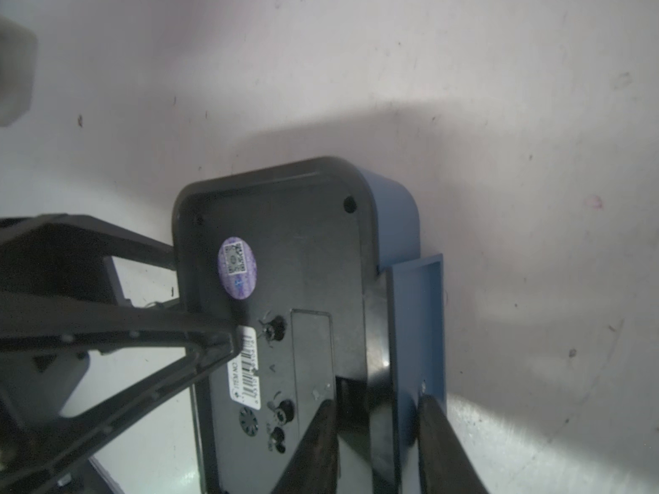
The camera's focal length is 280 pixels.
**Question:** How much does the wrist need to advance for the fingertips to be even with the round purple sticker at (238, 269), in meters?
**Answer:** 0.035 m

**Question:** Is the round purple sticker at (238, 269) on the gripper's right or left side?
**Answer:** left

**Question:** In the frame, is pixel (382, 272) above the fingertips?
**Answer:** yes

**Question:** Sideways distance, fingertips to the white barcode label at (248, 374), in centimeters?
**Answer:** 4.2 cm to the left

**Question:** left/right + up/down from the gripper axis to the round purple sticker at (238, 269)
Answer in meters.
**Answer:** 0.045 m to the left, then 0.030 m up

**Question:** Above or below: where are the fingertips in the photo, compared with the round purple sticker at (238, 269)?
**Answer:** below

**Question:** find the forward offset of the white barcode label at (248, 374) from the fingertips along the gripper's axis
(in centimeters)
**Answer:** 1.9 cm

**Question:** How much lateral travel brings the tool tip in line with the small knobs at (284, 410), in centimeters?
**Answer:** 2.4 cm to the left

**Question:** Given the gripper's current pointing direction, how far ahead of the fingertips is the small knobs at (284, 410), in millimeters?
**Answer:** 6 mm

